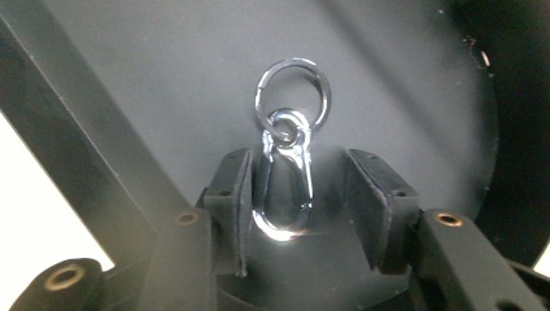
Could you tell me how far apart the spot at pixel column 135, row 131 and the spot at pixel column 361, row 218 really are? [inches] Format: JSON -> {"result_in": 3.6}
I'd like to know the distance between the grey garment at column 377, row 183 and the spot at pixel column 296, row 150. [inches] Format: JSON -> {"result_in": null}
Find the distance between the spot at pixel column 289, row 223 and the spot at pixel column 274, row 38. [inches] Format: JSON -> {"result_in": 3.0}
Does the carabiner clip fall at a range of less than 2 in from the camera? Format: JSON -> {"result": false}
